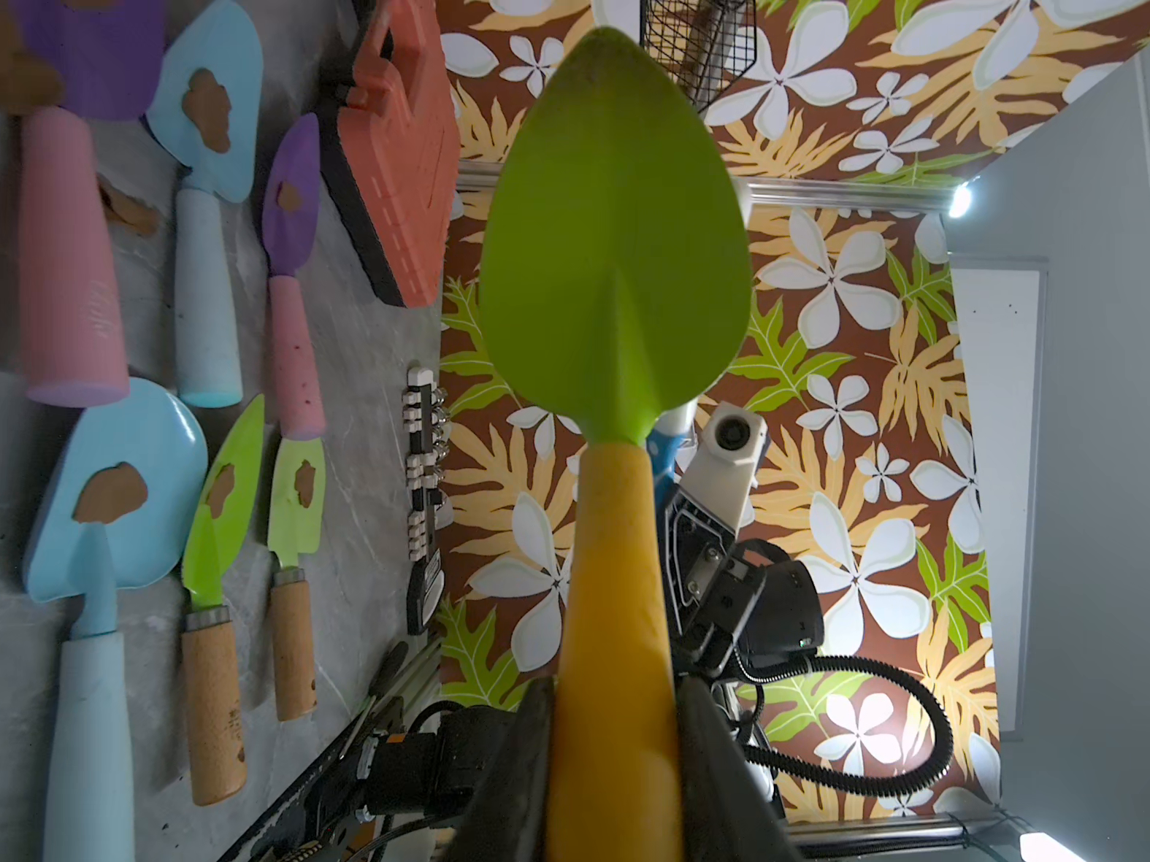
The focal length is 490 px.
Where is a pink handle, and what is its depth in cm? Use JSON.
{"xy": [296, 372], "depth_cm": 31.7}
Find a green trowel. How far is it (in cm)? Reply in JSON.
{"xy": [618, 263], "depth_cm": 12.9}
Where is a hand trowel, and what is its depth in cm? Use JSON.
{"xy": [233, 476], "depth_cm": 28.3}
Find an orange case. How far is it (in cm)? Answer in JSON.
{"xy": [389, 159], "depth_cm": 39.0}
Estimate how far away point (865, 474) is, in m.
0.867
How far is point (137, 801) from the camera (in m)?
0.232
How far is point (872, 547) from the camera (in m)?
0.850
